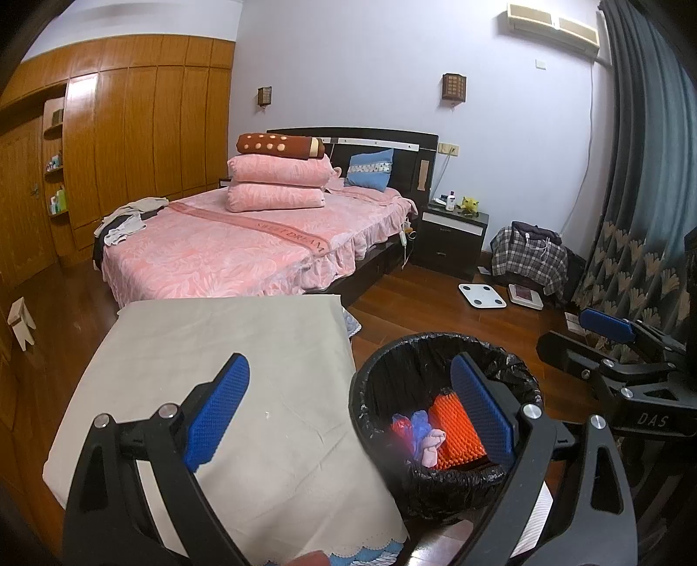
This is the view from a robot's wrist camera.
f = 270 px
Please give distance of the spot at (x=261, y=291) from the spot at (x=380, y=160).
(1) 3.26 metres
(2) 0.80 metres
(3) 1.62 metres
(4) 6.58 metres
3
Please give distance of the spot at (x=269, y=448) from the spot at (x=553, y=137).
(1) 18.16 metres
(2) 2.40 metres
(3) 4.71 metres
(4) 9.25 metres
2
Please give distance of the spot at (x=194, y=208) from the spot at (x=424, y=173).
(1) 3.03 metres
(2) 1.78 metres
2
